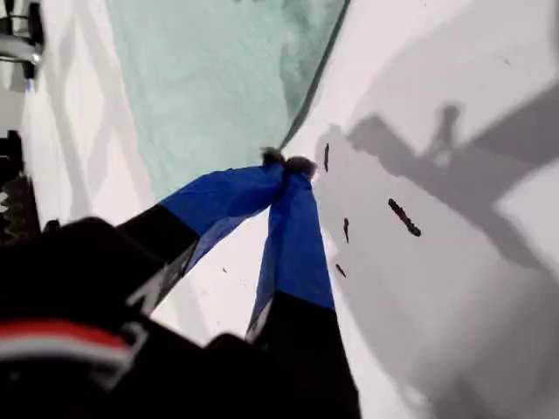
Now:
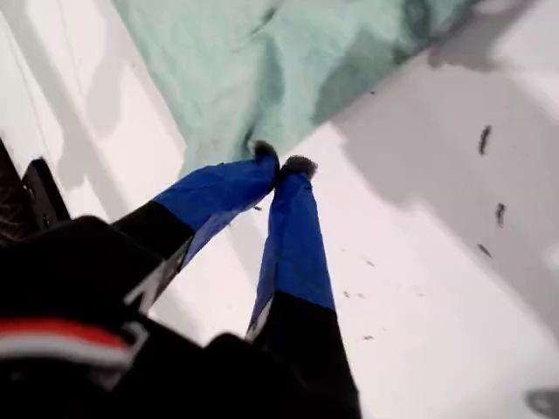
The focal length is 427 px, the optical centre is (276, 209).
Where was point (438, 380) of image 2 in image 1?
out of view
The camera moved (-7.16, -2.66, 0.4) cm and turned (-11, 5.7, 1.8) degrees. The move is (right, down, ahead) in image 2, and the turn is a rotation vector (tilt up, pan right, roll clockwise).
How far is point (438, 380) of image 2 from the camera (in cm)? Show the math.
Same point in image 1: out of view, so can't triangulate
Estimated depth ≈ 23.6 cm
